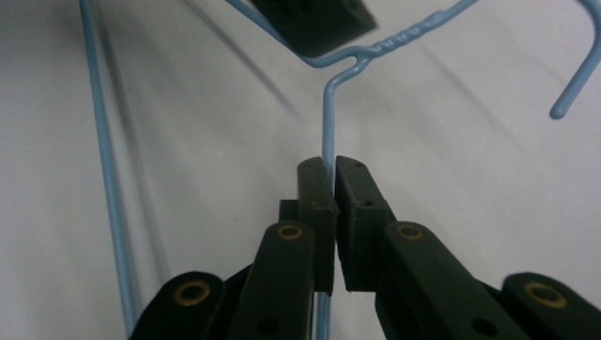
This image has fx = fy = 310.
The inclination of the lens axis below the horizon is 71°.
